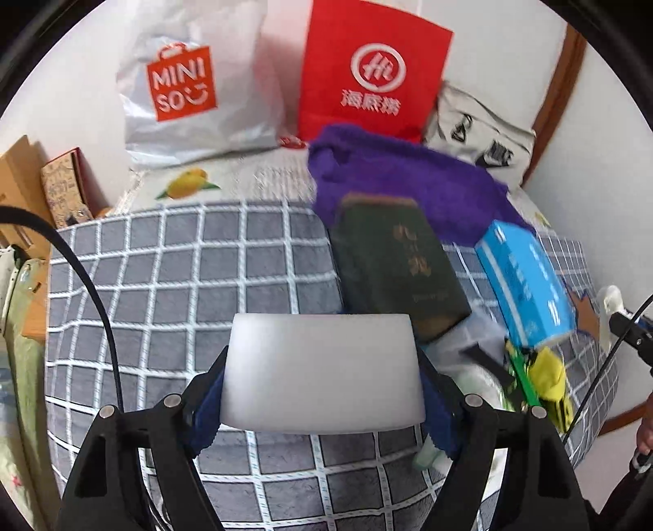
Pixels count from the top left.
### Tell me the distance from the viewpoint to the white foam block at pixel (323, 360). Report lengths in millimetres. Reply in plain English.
Maybe 101 millimeters.

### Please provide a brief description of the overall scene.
Assorted household items, including bags, a purple cloth, a dark box and a blue package, rest on a grey and white checked fabric. A white block is positioned between two dark arms in the foreground. Pale walls are visible behind the items.

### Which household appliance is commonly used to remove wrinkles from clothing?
An iron

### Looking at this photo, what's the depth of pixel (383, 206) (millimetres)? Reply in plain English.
Estimated at 204 millimeters.

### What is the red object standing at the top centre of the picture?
A shopping bag

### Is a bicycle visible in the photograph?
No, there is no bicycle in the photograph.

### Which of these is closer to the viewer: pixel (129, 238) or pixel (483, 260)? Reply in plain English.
Pixel (129, 238), it seems.

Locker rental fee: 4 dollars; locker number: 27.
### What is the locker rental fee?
4 dollars

